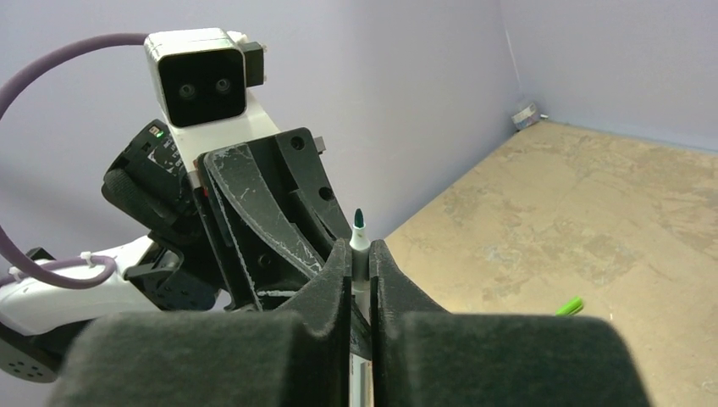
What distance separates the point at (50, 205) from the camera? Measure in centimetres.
About 56.5 centimetres from the camera.
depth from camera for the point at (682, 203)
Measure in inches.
Roughly 20.8 inches.
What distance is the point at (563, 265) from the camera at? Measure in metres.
It's 0.548 metres away.
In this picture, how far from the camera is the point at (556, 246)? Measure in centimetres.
57.9 centimetres or so.
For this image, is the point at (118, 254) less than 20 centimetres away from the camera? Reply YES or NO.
NO
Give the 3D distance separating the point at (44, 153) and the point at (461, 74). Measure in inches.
approx 29.8 inches
